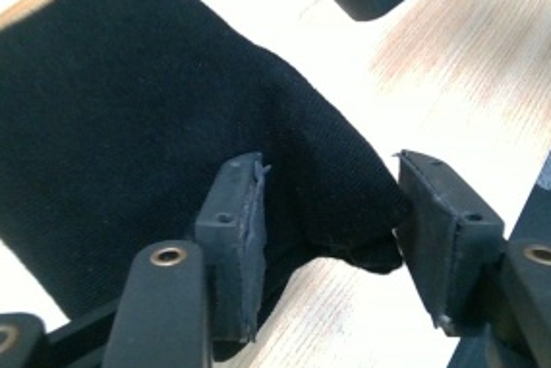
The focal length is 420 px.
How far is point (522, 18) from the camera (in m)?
0.206
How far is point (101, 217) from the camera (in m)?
0.088
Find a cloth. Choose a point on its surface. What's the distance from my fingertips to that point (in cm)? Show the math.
Where the fingertips would meet: pixel (324, 190), depth ≈ 11.4 cm
Cloth: pixel (82, 119), depth ≈ 10.2 cm
Ahead = object depth - fingertip depth = 10.2 - 11.4 = -1.2 cm
Right of the fingertips ≈ -6.0 cm
Down from the fingertips ≈ -1.8 cm
Distance = √(ahead² + right² + down²) = √((-1.2)² + (-6.0)² + (-1.8)²) = 6.4 cm
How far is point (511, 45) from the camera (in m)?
0.198
